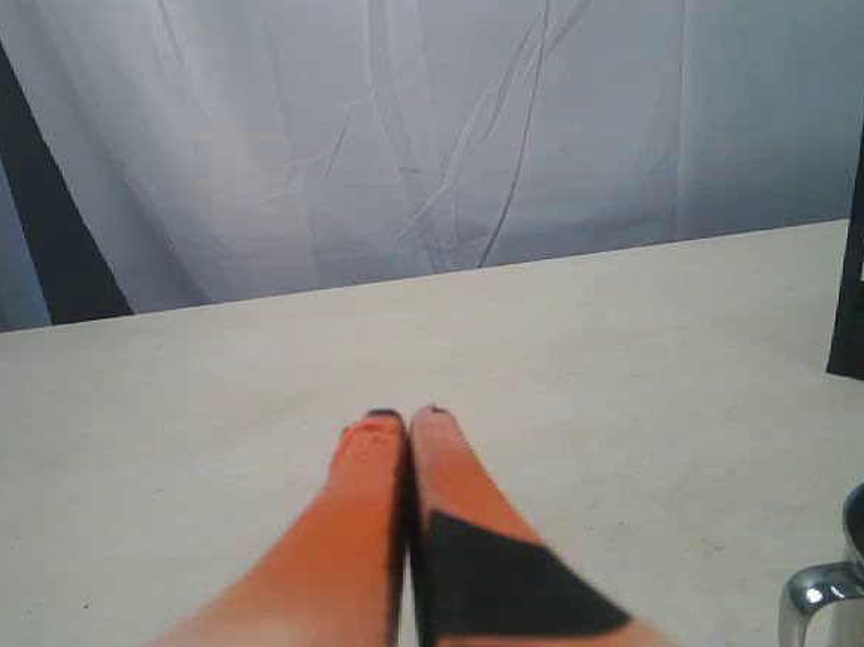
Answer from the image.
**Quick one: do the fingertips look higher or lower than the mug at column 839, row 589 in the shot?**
higher

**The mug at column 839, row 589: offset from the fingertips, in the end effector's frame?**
14.7 centimetres right; 11.9 centimetres down; 9.5 centimetres forward

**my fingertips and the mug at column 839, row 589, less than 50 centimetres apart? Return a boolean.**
true

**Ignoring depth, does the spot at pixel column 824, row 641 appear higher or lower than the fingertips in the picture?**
lower

